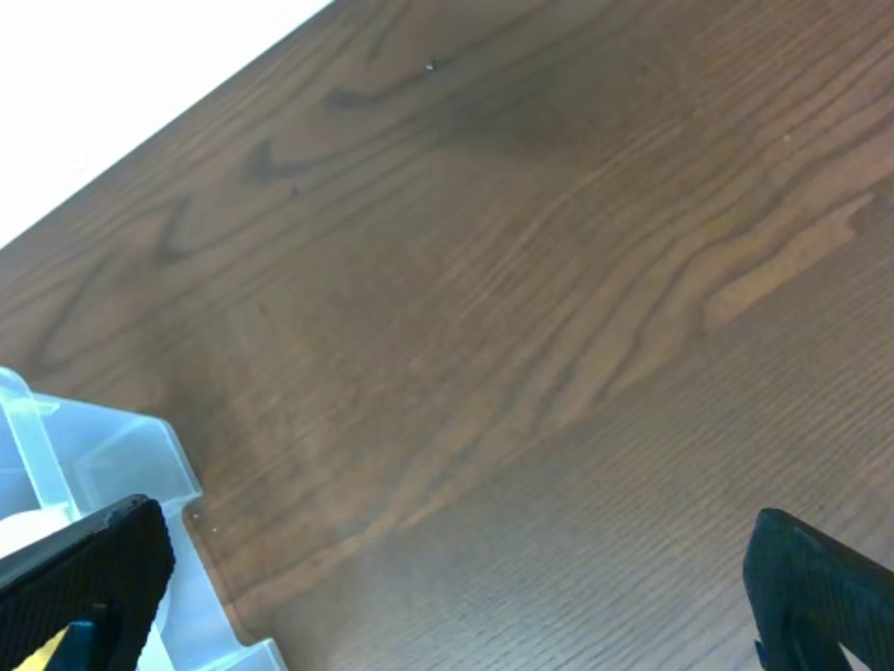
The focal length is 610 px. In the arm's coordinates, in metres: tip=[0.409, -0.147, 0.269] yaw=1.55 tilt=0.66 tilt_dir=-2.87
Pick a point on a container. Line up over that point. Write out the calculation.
Container: pixel (0, 450)
Where the gripper would land: (550, 480)
Offset right in the picture: about -0.320 m
Offset up in the picture: about 0.013 m
Picture right, in the arm's axes = (cos(yaw), sin(yaw)) = (cos(1.55), sin(1.55)) = (0.021, 1.000)
Picture up, in the arm's axes = (-sin(yaw), cos(yaw)) = (-1.000, 0.021)
Move = offset right * picture right + offset up * picture up = -0.320 * (0.021, 1.000) + 0.013 * (-1.000, 0.021) = (-0.020, -0.320) m
Target = tip + move = (0.409, -0.147) + (-0.020, -0.320) = (0.389, -0.467) m
Length of the move = sqrt((-0.020)^2 + (-0.320)^2) = 0.321 m
Lined up before the move (within 0.02 m)? 0.321 >= 0.02, so no
